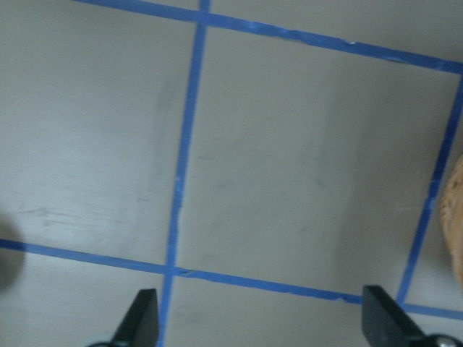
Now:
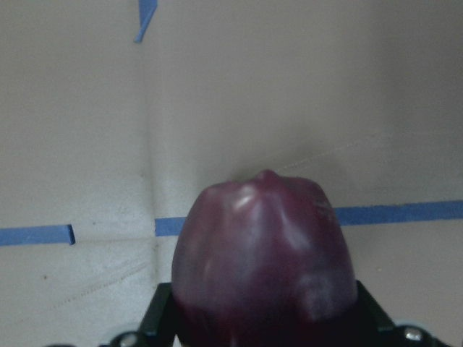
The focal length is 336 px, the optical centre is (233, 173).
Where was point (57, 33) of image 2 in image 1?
out of view
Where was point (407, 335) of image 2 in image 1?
on the gripper
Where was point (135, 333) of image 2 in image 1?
on the gripper
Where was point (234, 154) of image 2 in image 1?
out of view
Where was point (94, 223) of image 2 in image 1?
out of view
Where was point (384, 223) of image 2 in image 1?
[42, 254]
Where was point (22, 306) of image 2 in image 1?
out of view
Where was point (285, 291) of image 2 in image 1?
out of view
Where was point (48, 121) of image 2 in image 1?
out of view
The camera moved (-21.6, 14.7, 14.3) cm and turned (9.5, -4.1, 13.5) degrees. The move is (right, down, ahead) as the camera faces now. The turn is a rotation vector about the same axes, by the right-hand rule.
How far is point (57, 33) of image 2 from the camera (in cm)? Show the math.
Match in image 1: out of view, so can't triangulate
Estimated depth: about 18.1 cm
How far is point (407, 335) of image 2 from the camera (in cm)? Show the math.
Match in image 1: it moves with the camera, so can't triangulate
Estimated depth: about 10.3 cm
